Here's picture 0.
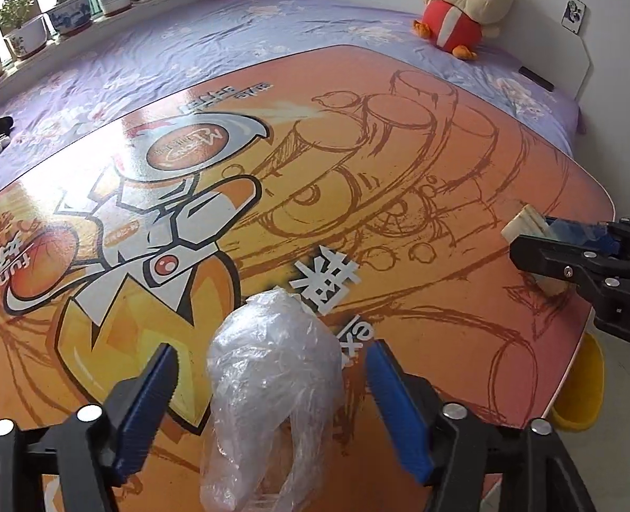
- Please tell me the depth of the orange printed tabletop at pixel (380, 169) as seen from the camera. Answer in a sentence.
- The camera sees the orange printed tabletop at pixel (380, 169) at a depth of 203 millimetres.
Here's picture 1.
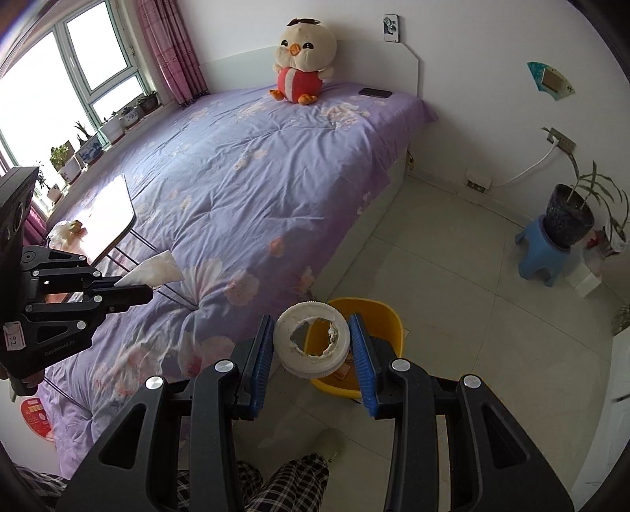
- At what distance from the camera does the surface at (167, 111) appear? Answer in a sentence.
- The camera is separated from the surface at (167, 111) by 1535 millimetres.
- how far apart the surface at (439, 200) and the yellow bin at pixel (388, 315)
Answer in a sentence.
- The distance from the surface at (439, 200) to the yellow bin at pixel (388, 315) is 938 millimetres.
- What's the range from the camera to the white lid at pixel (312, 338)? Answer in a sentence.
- The white lid at pixel (312, 338) appears at a camera distance of 537 millimetres.
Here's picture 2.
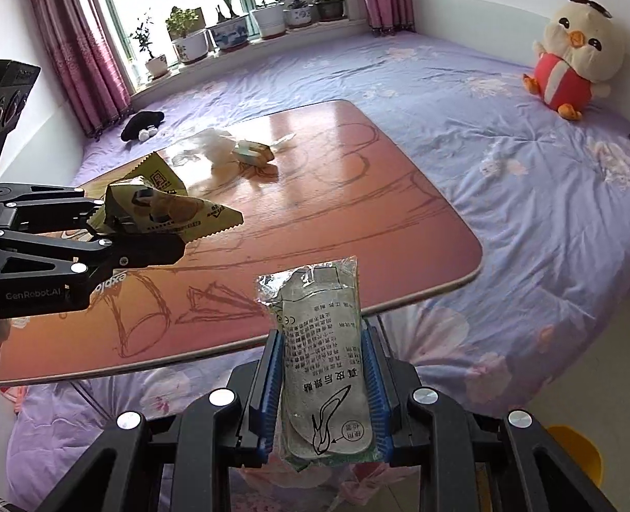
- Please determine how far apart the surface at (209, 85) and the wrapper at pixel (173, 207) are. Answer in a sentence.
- The actual distance between the surface at (209, 85) and the wrapper at pixel (173, 207) is close to 1718 millimetres.
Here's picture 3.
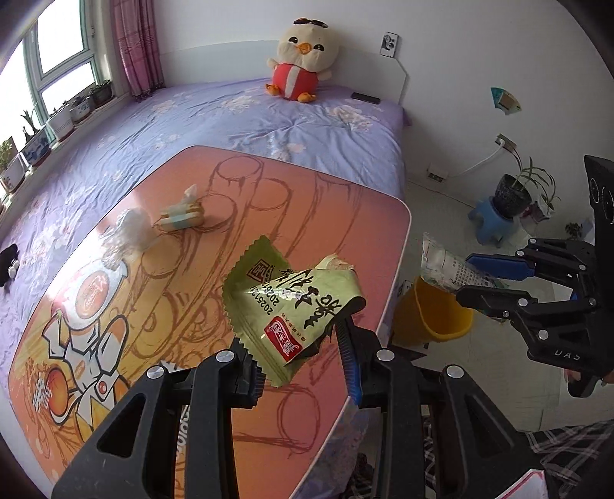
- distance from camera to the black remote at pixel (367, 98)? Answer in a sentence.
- The distance from the camera to the black remote at pixel (367, 98) is 1066 millimetres.
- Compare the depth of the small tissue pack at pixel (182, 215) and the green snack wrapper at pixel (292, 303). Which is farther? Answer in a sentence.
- Of the small tissue pack at pixel (182, 215) and the green snack wrapper at pixel (292, 303), the one farther from the camera is the small tissue pack.
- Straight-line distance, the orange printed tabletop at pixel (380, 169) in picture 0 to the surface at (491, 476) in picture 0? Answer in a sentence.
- The estimated distance from the surface at (491, 476) in picture 0 to the orange printed tabletop at pixel (380, 169) in picture 0 is 182 millimetres.
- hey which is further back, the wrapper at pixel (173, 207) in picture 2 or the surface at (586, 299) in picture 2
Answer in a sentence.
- For the wrapper at pixel (173, 207) in picture 2 versus the surface at (586, 299) in picture 2, the deeper object is the surface at (586, 299) in picture 2.
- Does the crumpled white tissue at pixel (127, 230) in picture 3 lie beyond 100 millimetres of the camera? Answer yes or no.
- yes
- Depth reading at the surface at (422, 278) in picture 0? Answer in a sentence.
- In camera coordinates, the surface at (422, 278) in picture 0 has a depth of 154 millimetres.
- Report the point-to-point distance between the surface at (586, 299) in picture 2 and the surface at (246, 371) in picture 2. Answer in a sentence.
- A straight line from the surface at (586, 299) in picture 2 to the surface at (246, 371) in picture 2 would be 581 millimetres long.
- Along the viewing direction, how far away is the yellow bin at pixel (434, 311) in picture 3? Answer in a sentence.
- Seen from the camera, the yellow bin at pixel (434, 311) in picture 3 lies at a depth of 757 millimetres.
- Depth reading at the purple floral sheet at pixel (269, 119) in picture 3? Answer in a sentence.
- The purple floral sheet at pixel (269, 119) in picture 3 lies at roughly 928 millimetres from the camera.
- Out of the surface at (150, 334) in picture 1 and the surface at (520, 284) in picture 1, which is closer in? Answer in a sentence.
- Of the surface at (150, 334) in picture 1 and the surface at (520, 284) in picture 1, the lower depth value goes to the surface at (150, 334) in picture 1.
